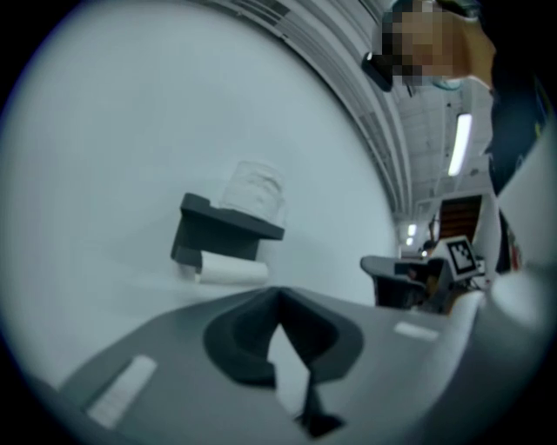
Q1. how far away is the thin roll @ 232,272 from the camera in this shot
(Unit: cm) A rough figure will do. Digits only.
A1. 16

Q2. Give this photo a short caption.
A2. White rolls and a dark holder on a pale surface

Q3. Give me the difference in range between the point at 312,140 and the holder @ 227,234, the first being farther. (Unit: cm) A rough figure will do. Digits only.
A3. 25

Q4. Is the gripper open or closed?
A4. It looks mostly closed.

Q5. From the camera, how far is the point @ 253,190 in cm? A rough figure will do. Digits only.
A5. 19

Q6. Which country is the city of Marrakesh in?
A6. Marrakesh is in Morocco.

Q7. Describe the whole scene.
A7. A fisheye view looks past dark gripper fingers at a pale, smooth surface, where a dark holder sits with a white roll beside it and another white, roll-like item behind it. On the right are a person with a blurred-out face and another device with a black-and-white square marker. Bright ceiling lights suggest a large indoor workspace.

